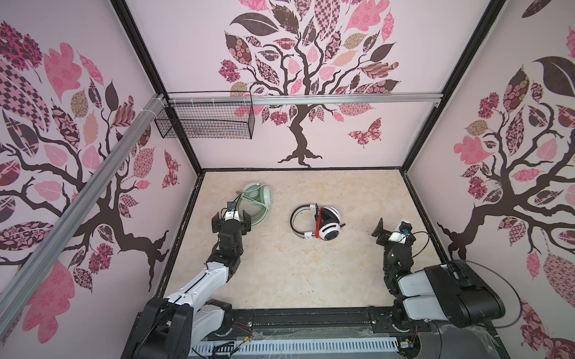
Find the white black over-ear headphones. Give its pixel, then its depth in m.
(329, 225), 0.899 m
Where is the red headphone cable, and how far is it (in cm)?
(319, 215), 95.2 cm
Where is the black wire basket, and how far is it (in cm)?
(228, 115), 95.9 cm
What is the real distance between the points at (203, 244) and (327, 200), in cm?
61.8
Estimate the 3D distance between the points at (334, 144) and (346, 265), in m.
0.624
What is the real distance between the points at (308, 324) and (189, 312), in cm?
48.7
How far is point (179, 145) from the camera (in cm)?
107.5
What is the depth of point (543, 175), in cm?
58.9
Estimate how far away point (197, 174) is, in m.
1.245
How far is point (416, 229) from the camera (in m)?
0.997
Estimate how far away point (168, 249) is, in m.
0.977
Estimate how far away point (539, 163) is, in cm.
59.6
